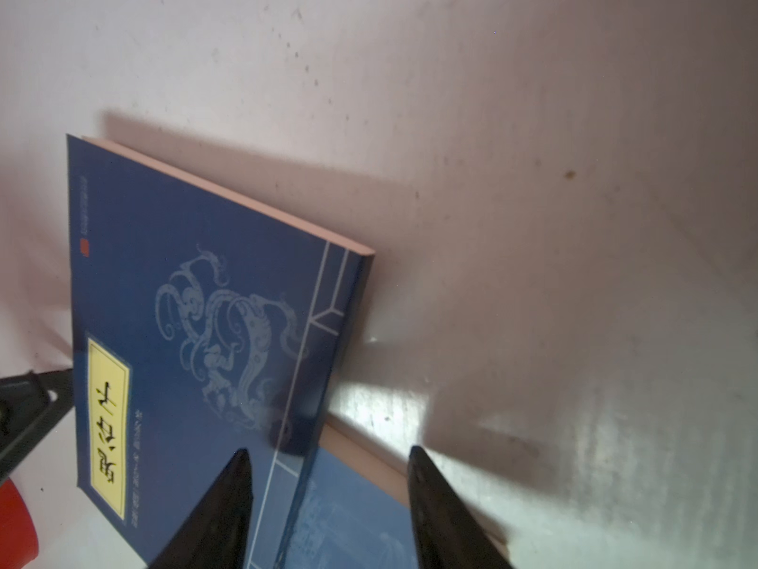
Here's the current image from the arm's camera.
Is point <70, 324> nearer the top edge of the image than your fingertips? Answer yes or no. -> yes
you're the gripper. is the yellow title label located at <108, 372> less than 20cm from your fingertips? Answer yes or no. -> yes
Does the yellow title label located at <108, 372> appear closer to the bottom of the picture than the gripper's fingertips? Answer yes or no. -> no
